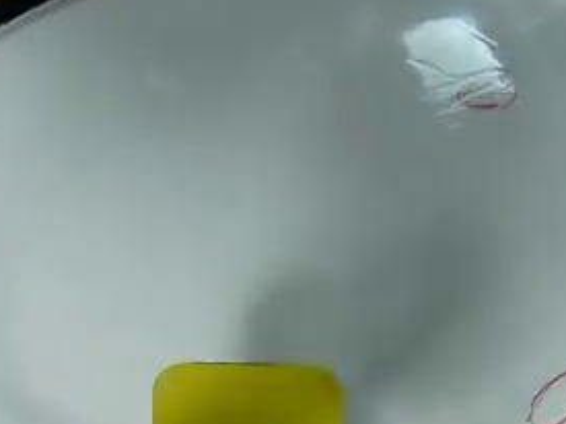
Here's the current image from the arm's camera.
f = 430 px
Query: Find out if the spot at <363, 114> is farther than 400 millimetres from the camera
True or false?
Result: false
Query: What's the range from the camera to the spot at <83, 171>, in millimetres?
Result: 198 millimetres
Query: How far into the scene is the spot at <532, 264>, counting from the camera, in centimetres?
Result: 18.7 centimetres
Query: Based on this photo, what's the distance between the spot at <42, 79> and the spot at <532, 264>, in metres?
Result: 0.279 metres
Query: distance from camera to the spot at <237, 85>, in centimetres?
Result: 21.2 centimetres
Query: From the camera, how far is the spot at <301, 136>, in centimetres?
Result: 20.3 centimetres
